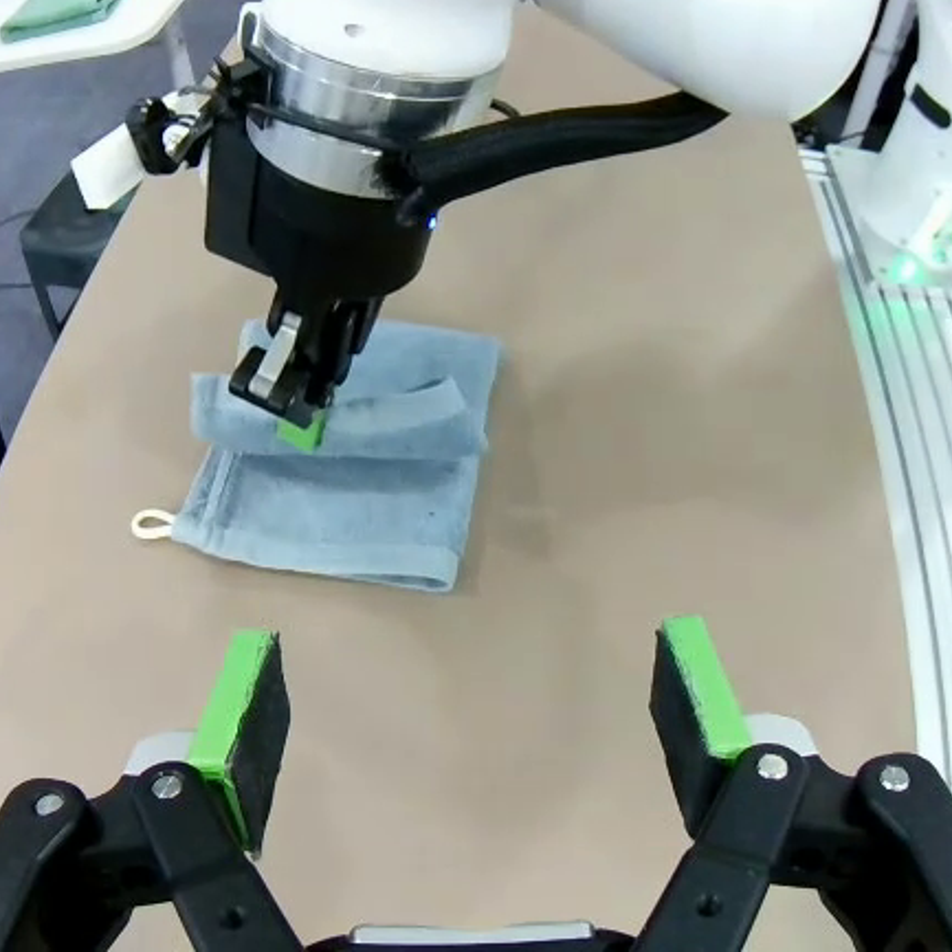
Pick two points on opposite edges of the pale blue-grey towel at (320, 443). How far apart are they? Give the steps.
Real size ≈ 17.2 cm
Opposite edges: (192, 424), (477, 466)
Size in the image = √((477 − 192)² + (466 − 424)²) = 288 px
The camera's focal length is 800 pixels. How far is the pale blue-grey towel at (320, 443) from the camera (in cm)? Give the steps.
Distance = focal length × real size ÷ size in the image = 800 × 17.2 ÷ 288 = 47.8 cm
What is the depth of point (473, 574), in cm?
45.3
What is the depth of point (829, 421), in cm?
50.8
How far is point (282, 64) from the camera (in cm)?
24.2
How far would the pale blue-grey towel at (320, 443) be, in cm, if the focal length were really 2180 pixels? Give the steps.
Distance = focal length × real size ÷ size in the image = 2180 × 17.2 ÷ 288 = 130.2 cm
